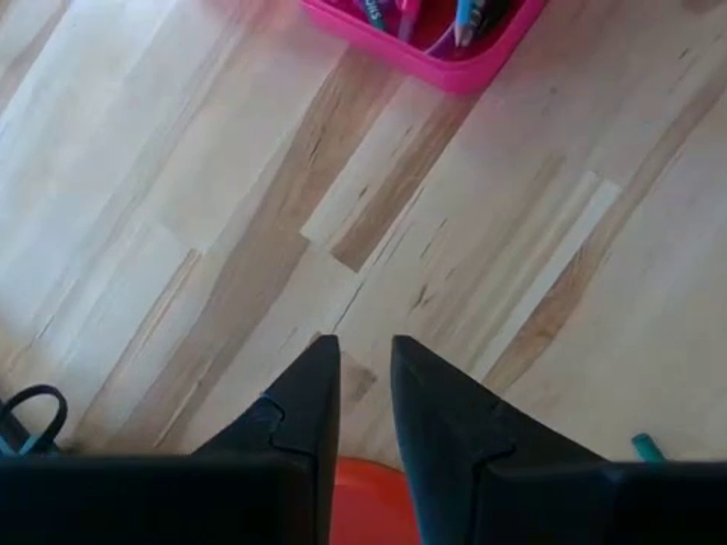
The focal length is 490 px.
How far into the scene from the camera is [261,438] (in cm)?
6.2

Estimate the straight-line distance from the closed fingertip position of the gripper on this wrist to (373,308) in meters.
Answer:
0.17

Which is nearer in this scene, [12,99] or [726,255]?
[726,255]

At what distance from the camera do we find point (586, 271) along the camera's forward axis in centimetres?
25.8

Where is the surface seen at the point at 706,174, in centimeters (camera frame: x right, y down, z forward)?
(16.8, -4.8, 25.3)

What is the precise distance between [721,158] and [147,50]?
35.1 cm

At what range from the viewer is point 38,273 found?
1.079 feet

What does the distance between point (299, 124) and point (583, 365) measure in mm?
210

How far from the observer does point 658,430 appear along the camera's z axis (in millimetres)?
243

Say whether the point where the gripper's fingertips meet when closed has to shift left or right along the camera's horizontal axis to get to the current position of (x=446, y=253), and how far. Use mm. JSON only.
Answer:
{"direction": "right", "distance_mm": 43}

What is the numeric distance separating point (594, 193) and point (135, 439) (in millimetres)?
303

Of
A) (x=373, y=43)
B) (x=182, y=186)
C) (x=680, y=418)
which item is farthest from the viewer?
(x=182, y=186)

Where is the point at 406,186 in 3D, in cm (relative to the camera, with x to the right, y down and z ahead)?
(2.4, -4.9, 28.3)

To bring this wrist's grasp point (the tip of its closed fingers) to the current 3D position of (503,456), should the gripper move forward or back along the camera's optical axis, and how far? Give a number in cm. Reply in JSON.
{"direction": "back", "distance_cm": 5.0}

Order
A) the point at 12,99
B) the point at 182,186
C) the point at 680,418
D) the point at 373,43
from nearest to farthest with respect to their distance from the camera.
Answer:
the point at 680,418 < the point at 373,43 < the point at 182,186 < the point at 12,99

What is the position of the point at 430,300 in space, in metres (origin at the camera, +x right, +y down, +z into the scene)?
(0.036, 0.015, 0.272)

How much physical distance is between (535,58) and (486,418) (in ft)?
0.86

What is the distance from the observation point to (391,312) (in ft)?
0.91

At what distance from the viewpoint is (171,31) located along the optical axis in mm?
331

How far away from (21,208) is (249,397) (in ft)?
0.74

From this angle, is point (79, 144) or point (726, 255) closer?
point (726, 255)

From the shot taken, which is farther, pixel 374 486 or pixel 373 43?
pixel 373 43

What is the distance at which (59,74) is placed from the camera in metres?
0.35

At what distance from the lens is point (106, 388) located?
306 millimetres

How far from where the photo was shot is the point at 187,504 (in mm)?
33

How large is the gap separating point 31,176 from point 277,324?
225 millimetres

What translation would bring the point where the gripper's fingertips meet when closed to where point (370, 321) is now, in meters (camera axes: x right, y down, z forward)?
(0.002, 0.008, 0.168)
